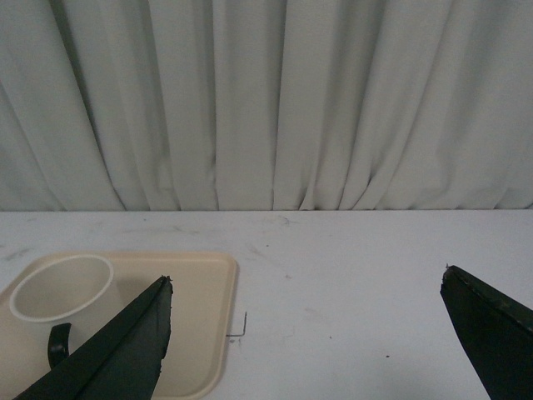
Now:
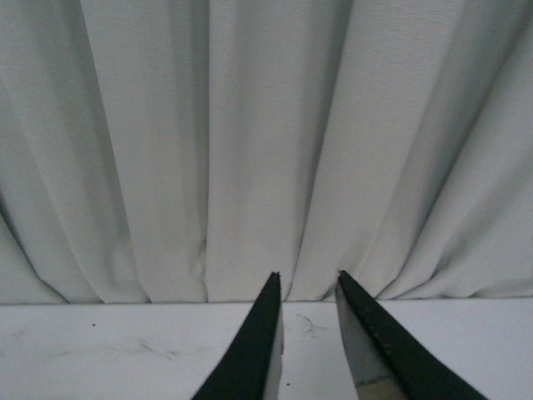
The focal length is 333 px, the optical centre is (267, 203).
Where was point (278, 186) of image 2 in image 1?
[256, 113]
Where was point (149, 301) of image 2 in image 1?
[179, 208]
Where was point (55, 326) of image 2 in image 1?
[120, 219]
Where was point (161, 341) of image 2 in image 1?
[188, 227]
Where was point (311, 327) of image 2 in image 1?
[287, 221]
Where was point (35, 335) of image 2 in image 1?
[109, 223]
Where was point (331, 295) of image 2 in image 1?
[302, 203]
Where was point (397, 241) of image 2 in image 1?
[337, 154]
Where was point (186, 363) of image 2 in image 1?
[203, 237]
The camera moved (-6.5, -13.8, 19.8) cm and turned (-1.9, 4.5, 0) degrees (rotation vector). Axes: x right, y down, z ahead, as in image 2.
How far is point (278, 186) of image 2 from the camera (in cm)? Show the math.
In image 1: (256, 113)
Lens distortion: small
Without the rotation = (256, 113) rotated by (1.9, -4.5, 0) degrees = (229, 100)
Shift in y = 100 - 186 = -86 px
Pixels from centre = 100 - 203 = -103 px
Depth = (focal length * move down - pixels from centre * move ahead) / shift = (333 * (-13.8) - (-103) * 19.8) / (-86) = (-4595.4 - (-2039.4)) / (-86) = -2556 / (-86) = 29.7 cm
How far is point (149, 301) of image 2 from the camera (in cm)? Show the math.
In image 1: (179, 208)
Lens distortion: small
Without the rotation = (179, 208) rotated by (1.9, -4.5, 0) degrees = (150, 197)
Shift in y = 197 - 301 = -104 px
Pixels from centre = 197 - 203 = -6 px
Depth = (focal length * move down - pixels from centre * move ahead) / shift = (333 * (-13.8) - (-6) * 19.8) / (-104) = (-4595.4 - (-118.8)) / (-104) = -4476.6 / (-104) = 43.0 cm
